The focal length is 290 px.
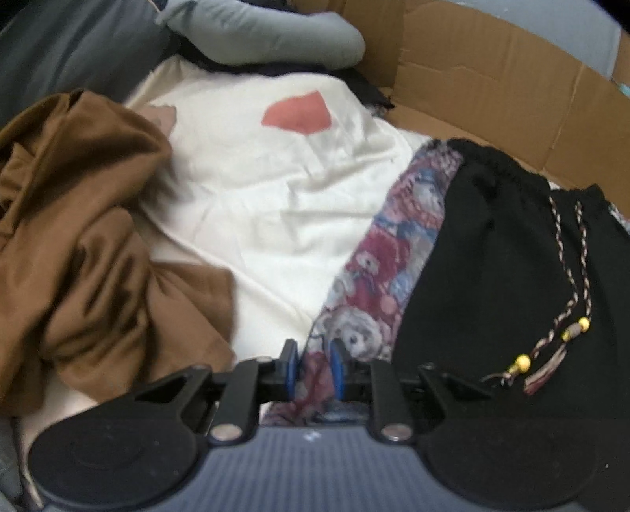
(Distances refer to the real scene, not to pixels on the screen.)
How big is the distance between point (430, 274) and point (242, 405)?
0.143m

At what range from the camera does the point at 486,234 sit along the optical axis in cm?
19.6

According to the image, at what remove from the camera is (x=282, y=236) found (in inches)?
7.82

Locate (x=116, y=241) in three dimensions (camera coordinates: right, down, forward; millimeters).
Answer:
(-106, -20, 132)

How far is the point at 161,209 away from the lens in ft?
0.677

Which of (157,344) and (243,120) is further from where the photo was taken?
(243,120)

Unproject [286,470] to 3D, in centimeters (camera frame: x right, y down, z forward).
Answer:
(-0.5, 3.7, 4.7)

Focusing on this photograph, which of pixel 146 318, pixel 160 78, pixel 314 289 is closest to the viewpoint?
pixel 146 318

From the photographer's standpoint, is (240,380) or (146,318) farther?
(146,318)

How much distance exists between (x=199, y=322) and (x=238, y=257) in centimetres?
6.1

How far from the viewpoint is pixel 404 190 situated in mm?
186

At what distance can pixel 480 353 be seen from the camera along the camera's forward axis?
0.148 m

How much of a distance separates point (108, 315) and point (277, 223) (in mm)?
126

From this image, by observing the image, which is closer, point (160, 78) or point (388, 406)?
point (388, 406)

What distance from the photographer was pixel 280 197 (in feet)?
0.687

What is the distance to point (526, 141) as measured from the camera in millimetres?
325

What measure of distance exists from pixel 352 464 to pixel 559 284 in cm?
22.7

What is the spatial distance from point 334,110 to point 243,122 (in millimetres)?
92

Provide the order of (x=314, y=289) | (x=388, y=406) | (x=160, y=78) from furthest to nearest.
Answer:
(x=160, y=78)
(x=314, y=289)
(x=388, y=406)

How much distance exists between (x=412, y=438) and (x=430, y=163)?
197mm

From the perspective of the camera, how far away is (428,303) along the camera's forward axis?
0.164 metres

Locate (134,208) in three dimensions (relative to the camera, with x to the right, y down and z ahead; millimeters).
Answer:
(-147, -57, 204)

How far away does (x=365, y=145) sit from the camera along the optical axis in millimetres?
264
